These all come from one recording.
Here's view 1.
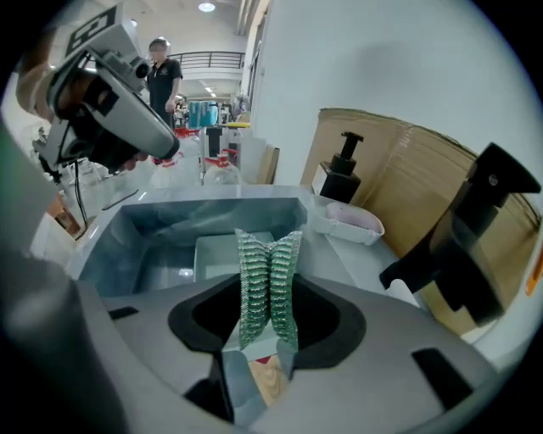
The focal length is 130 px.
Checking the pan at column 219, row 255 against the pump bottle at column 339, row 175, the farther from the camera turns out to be the pan.
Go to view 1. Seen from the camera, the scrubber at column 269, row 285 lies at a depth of 0.099 m.
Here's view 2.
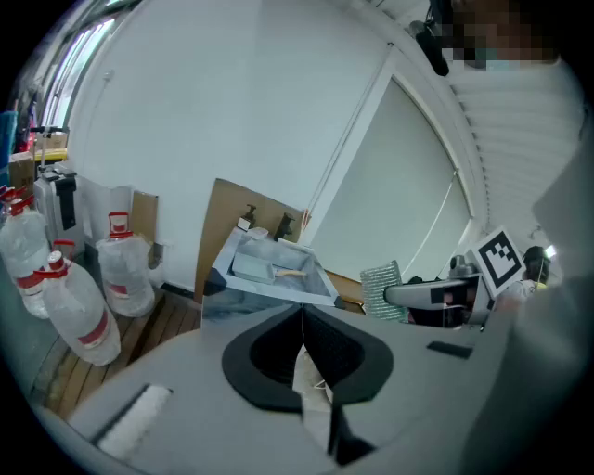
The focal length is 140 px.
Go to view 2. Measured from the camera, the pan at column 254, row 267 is 0.672 m away.
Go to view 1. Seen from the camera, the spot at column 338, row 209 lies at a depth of 0.182 m.
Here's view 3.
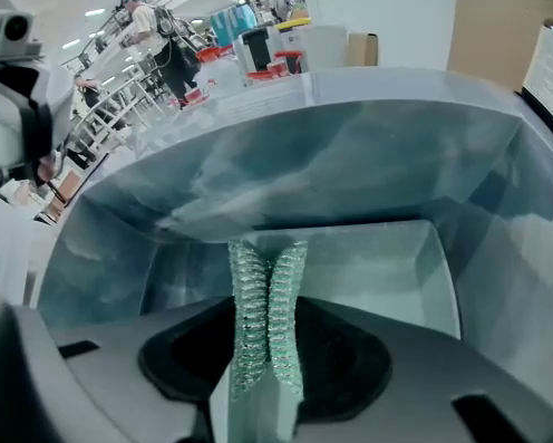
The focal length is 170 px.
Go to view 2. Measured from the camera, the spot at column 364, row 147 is 0.835 m away.
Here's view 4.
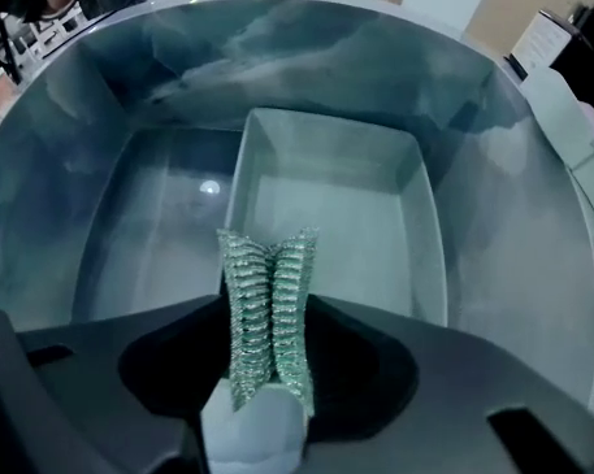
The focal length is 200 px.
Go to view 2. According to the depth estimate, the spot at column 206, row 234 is 0.801 m from the camera.
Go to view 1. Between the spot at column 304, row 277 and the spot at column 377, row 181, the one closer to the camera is the spot at column 304, row 277.
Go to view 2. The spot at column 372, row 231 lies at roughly 1.109 m from the camera.
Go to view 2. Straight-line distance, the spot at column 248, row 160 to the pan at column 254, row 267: 0.596 m.
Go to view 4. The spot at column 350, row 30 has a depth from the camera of 0.081 m.
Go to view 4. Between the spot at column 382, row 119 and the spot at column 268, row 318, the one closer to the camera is the spot at column 268, row 318.
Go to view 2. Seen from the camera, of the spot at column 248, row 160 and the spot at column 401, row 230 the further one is the spot at column 401, row 230.
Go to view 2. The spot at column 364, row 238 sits 1.113 m from the camera.
